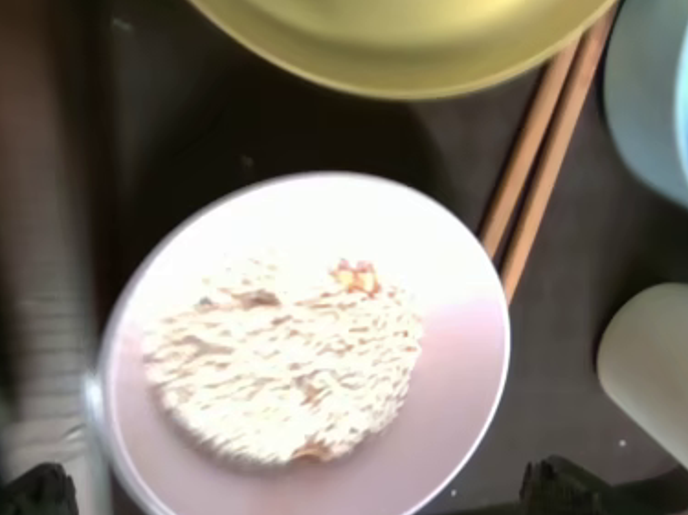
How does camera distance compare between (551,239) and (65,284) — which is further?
(551,239)

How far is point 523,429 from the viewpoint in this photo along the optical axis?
0.856 ft

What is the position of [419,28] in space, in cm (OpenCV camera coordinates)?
(2.3, -7.3, 19.5)

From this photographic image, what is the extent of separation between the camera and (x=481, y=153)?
218 mm

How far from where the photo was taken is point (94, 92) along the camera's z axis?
17.1 cm

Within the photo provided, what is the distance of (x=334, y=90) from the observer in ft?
0.641

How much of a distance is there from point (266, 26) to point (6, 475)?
171 mm

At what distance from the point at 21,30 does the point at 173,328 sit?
0.097 m

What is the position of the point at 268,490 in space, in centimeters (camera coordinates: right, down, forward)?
(-2.6, 8.1, 20.1)

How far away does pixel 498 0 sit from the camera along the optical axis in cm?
20.1

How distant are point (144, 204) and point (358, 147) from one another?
7.3 centimetres

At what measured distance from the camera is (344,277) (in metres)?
0.208

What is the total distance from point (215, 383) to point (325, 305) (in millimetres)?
46

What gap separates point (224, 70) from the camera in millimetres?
183

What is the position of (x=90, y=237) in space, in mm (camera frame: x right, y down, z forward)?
(-80, -6, 181)

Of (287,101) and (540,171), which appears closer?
(287,101)

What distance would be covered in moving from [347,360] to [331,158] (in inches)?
2.73

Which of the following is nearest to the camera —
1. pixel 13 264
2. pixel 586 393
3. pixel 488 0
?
pixel 13 264

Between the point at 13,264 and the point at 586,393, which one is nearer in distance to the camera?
the point at 13,264

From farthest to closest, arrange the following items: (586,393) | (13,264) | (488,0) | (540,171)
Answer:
(586,393) → (540,171) → (488,0) → (13,264)

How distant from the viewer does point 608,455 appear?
11.10 inches

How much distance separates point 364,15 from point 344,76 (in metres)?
0.026

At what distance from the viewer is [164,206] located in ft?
0.612
